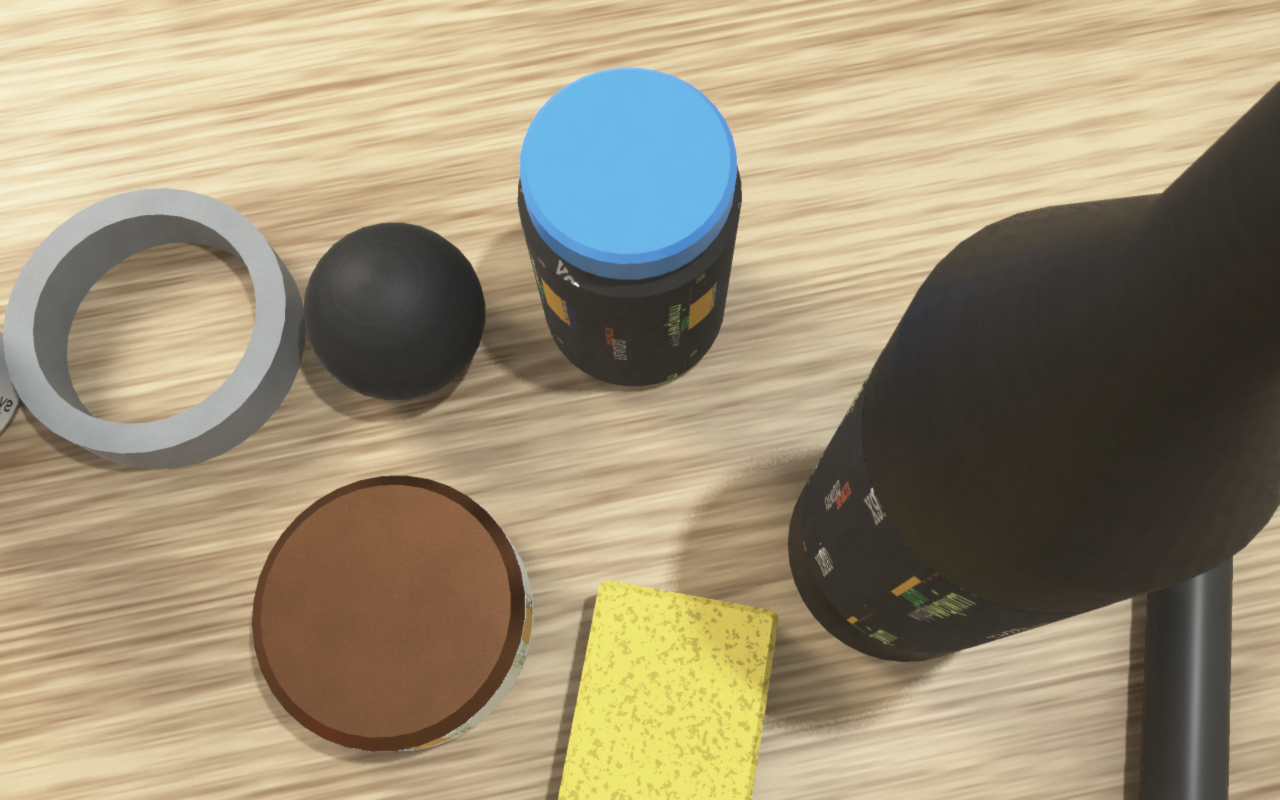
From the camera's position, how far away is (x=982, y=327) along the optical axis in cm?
20.0

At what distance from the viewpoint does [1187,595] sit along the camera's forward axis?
370 millimetres

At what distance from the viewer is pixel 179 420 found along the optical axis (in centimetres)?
39.0

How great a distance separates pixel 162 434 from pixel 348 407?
6.2 cm

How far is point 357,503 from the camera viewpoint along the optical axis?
37.0cm

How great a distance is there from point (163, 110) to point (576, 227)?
0.225 meters

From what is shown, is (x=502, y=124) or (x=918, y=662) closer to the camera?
(x=918, y=662)

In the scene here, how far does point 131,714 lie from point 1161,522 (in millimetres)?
330

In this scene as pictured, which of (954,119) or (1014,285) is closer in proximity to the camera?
(1014,285)

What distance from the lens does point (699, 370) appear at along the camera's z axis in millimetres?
418

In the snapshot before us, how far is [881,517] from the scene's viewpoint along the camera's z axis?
25.5cm

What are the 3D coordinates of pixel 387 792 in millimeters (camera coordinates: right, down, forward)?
(-81, 127, 379)

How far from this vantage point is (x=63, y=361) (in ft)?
1.373

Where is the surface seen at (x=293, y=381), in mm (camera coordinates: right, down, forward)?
(-123, -7, 418)

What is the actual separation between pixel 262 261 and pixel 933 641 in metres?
0.254

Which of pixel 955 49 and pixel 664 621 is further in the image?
pixel 955 49

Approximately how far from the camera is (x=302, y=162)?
44.3 centimetres
